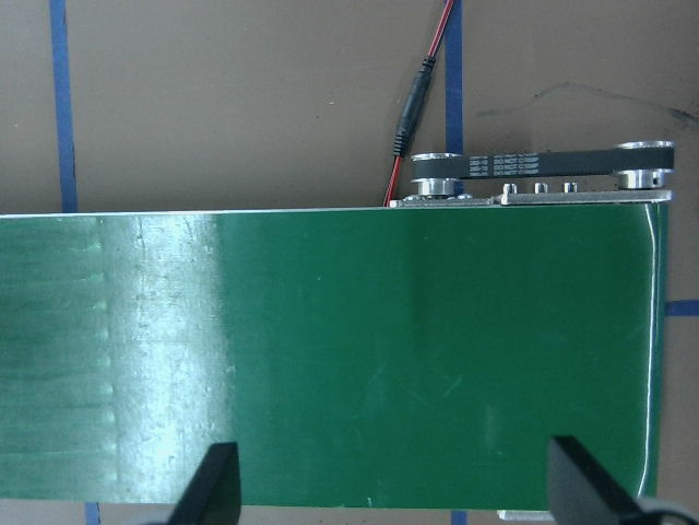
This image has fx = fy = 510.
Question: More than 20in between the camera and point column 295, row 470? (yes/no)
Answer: no

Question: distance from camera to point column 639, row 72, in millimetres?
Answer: approx. 297mm

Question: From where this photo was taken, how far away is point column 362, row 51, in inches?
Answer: approx. 12.0in

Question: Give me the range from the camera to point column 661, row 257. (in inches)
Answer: approx. 9.5in

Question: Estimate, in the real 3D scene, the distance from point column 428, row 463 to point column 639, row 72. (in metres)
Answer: approx. 0.253m

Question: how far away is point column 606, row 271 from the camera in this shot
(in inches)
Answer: approx. 9.6in

